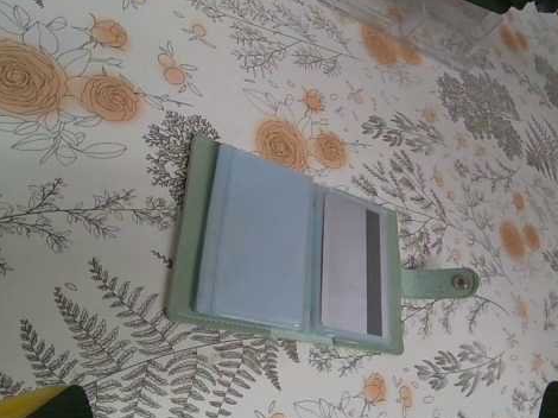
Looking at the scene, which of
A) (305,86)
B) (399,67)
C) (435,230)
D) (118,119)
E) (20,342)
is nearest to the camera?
(20,342)

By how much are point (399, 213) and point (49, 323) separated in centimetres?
24.4

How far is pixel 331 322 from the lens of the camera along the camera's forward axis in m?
0.263

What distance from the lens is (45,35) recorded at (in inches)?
9.45

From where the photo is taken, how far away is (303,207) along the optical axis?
279 mm

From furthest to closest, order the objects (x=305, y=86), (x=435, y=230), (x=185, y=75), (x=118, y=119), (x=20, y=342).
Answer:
(x=435, y=230) → (x=305, y=86) → (x=185, y=75) → (x=118, y=119) → (x=20, y=342)

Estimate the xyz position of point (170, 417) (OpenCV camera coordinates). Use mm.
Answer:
(-49, 94, 206)

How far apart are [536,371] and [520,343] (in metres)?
0.028

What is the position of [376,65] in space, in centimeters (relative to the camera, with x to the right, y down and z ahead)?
(8.4, -12.1, 39.6)

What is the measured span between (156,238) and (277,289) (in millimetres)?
69

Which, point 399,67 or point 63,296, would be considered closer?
point 63,296

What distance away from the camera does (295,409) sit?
0.791 feet

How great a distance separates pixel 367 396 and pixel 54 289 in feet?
0.599

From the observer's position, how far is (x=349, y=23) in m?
0.394

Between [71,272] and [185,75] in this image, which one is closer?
[71,272]

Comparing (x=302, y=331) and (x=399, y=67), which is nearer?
(x=302, y=331)

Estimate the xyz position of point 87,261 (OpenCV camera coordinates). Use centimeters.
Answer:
(-8.6, 2.4, 21.2)

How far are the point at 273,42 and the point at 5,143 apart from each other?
0.190 metres

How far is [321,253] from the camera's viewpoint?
0.910ft

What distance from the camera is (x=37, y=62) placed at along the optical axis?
0.763 ft

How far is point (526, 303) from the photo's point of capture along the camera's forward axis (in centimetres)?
40.4

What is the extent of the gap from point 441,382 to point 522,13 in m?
0.578

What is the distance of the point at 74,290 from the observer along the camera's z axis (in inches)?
8.04
